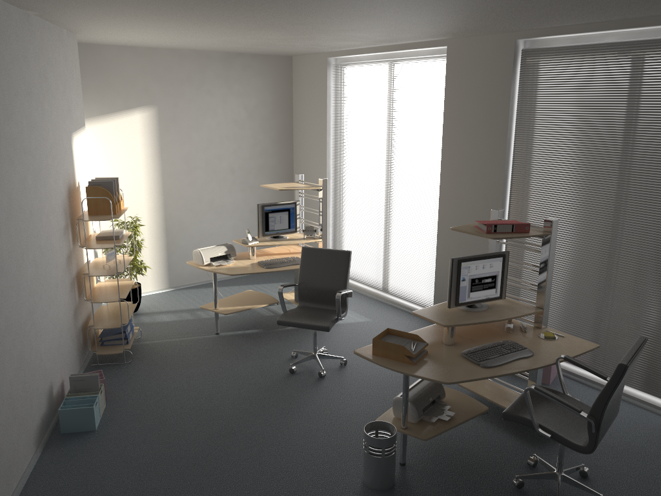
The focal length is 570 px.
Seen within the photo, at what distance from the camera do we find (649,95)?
14.2 ft

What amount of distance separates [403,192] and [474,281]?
8.48 ft

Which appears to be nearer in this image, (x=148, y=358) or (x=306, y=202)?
(x=148, y=358)

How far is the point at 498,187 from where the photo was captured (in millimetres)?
5463

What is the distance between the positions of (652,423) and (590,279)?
1.22 m

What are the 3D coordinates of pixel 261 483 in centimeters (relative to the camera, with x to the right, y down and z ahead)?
(-45, 151, 367)

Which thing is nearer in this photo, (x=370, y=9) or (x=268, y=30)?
(x=370, y=9)

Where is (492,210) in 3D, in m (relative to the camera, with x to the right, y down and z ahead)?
(1.28, -0.30, 4.51)

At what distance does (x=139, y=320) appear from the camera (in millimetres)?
6398

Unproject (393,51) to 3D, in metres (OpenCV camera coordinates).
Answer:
(0.70, -2.17, 6.32)

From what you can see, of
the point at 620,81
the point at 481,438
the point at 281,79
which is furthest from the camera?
the point at 281,79

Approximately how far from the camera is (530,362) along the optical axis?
3743 mm

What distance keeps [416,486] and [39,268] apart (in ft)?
10.0

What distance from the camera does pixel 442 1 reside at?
141 inches

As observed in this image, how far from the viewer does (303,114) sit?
785 cm

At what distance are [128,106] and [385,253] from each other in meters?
3.50

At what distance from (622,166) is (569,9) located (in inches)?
55.0

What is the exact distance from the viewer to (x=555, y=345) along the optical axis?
158 inches

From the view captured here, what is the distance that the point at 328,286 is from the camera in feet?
17.4

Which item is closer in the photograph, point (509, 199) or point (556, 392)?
point (556, 392)

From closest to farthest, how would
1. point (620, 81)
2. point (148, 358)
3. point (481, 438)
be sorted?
point (481, 438)
point (620, 81)
point (148, 358)

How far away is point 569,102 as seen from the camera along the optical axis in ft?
15.9

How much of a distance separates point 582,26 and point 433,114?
6.22 ft
